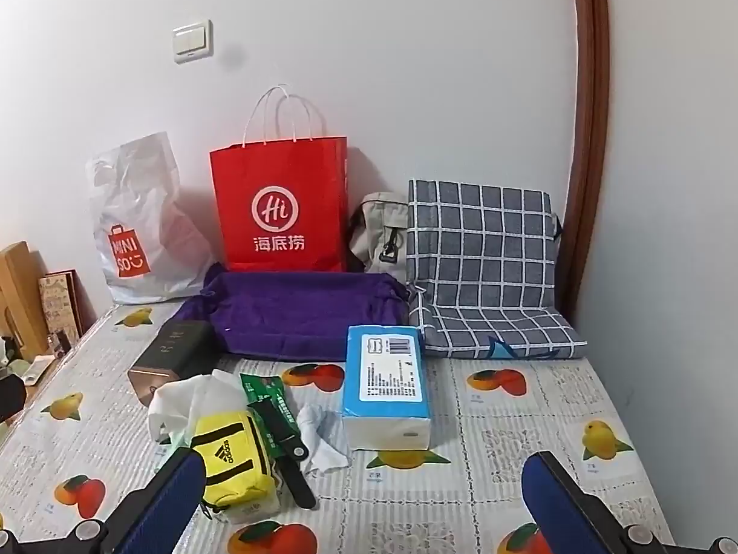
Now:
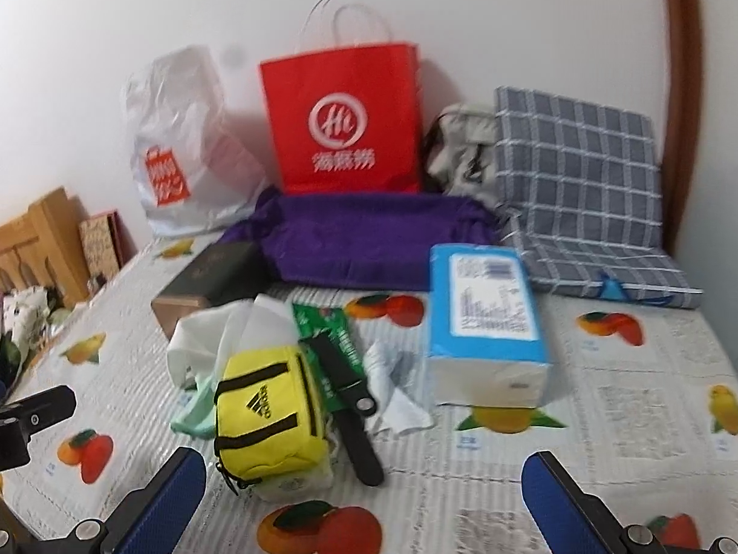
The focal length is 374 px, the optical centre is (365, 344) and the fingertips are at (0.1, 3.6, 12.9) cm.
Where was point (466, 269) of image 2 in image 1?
[373, 346]
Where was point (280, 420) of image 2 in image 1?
[240, 464]
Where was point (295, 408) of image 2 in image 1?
[250, 455]
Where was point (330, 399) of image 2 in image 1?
[273, 449]
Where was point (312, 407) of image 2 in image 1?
[262, 454]
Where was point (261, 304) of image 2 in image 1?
[218, 378]
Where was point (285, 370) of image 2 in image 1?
[241, 428]
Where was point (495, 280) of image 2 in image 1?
[395, 355]
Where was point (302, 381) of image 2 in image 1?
[253, 436]
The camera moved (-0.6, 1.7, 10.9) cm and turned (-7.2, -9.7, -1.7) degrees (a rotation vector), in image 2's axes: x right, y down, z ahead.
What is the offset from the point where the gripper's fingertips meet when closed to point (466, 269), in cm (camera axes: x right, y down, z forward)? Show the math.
In image 1: (373, 346)
Lens distortion: too large to triangulate
Estimated depth ≈ 32.4 cm
Right of the camera ≈ 9.1 cm
Down from the camera ≈ -6.8 cm
From the fingertips = (right, down, depth) - fingertips = (9.1, -6.8, 32.4) - (0.1, 3.6, 12.9) = (9.0, -10.4, 19.5) cm
Is that point where the fingertips would close? no
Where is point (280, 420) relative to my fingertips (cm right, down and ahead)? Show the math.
In image 1: (240, 464)
Lens distortion: too large to triangulate
Estimated depth ≈ 23.6 cm
Right of the camera ≈ -5.5 cm
Down from the camera ≈ 5.0 cm
From the fingertips = (right, down, depth) - fingertips = (-5.5, 5.0, 23.6) - (0.1, 3.6, 12.9) = (-5.6, 1.4, 10.7) cm
Is that point where the fingertips would close? no
